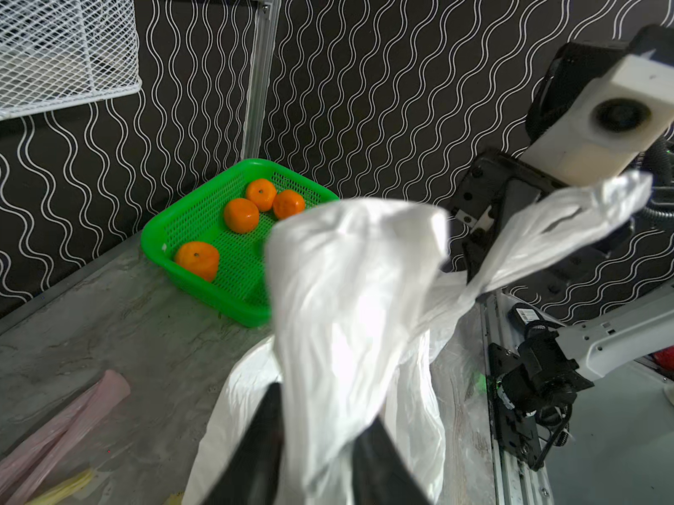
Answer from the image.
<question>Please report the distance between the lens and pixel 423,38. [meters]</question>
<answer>About 0.561 m.</answer>
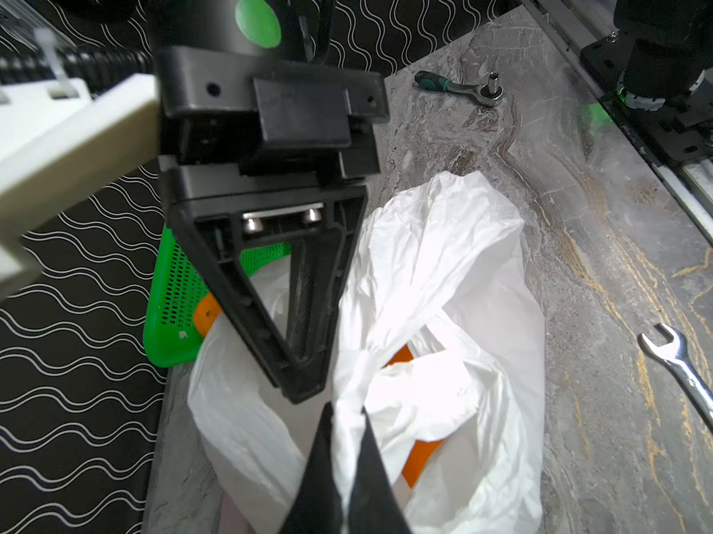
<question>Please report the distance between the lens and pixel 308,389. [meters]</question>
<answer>About 0.117 m.</answer>
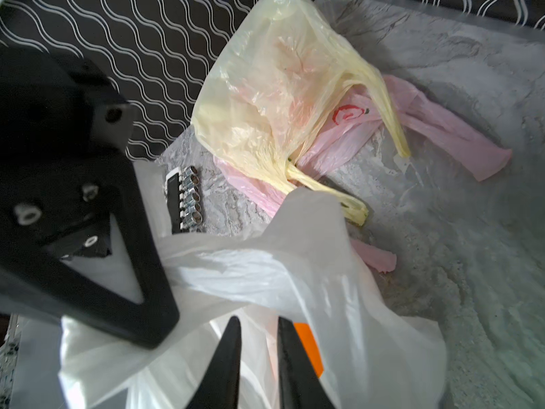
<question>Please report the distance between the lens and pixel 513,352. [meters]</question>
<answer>About 0.236 m.</answer>
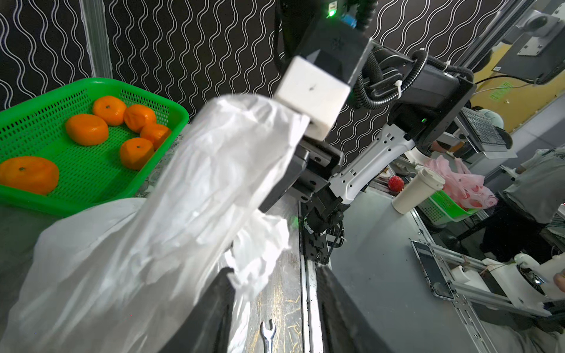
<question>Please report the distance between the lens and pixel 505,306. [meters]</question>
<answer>About 0.657 m.</answer>
